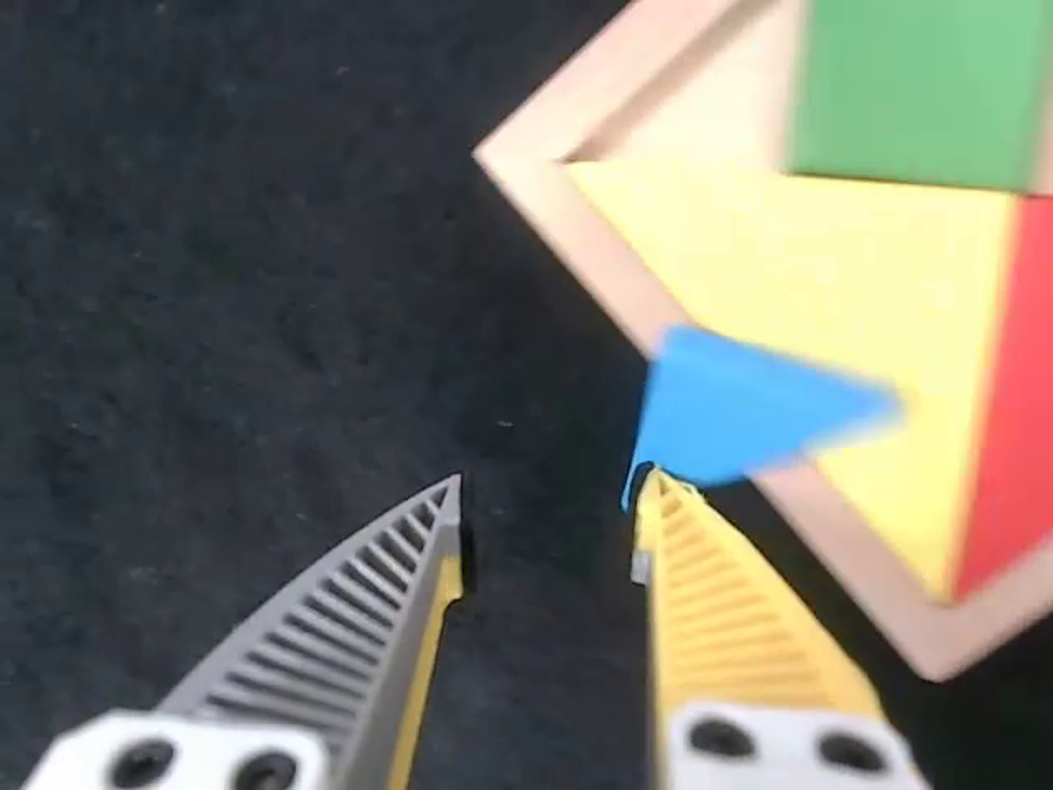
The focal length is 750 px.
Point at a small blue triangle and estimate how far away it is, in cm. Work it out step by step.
Location: (751, 412)
Endpoints: (735, 341), (765, 469)
Apparent size = sqrt((765 - 735)**2 + (469 - 341)**2) = 131 px
Actual size ~ 2.3 cm
Distance from the camera = focal length * actual size / apparent size = 750 * 2.3 / 131 = 13.2 cm
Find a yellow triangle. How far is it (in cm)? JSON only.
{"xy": [774, 262], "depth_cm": 12.4}
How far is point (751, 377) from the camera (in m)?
0.12
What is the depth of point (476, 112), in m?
0.12
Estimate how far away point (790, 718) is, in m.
0.07
